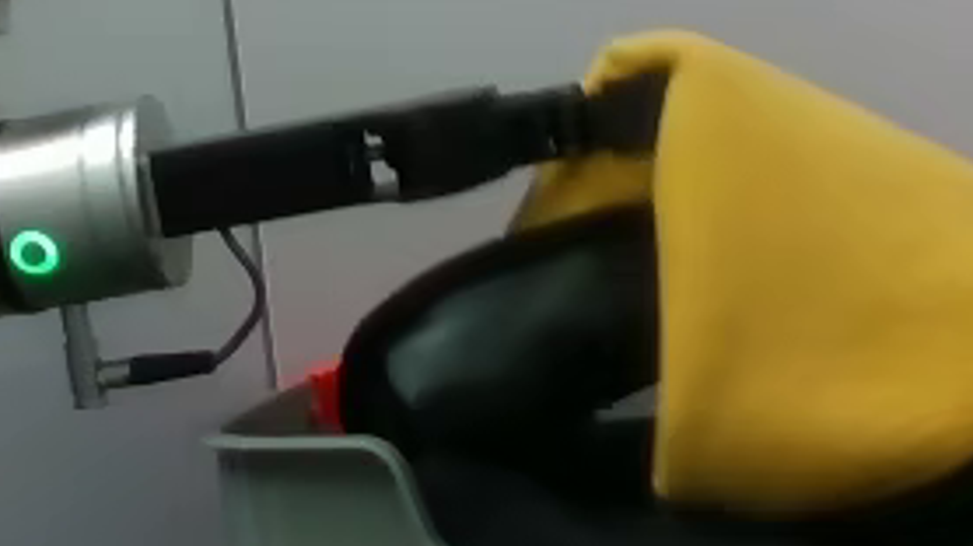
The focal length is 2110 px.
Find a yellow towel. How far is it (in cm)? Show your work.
Pixel: (883, 306)
Edge pixels: (738, 513), (913, 139)
Apparent span = sqrt((913 - 738)^2 + (513 - 139)^2) = 413 px
True span ≈ 11.0 cm
Depth = focal length * true span / apparent span = 2110 * 11.0 / 413 = 56.2 cm
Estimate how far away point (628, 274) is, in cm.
59.5
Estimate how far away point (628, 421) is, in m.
0.608
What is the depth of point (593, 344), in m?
0.594
